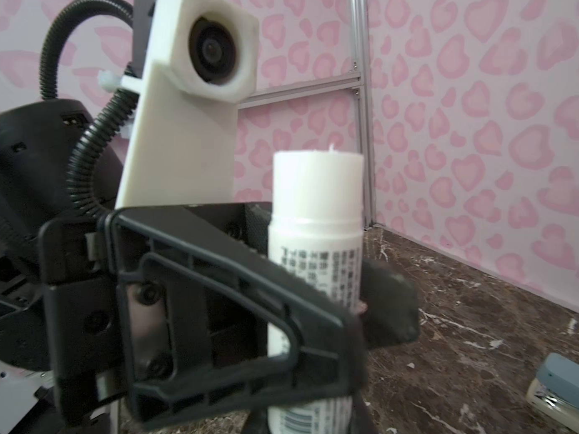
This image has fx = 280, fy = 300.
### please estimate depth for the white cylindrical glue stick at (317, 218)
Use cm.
6.5 cm

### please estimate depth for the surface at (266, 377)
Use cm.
6.8 cm

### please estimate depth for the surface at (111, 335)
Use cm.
9.6 cm

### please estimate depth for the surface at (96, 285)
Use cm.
9.5 cm

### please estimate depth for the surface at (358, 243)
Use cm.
7.0 cm

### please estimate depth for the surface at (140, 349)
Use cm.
8.9 cm

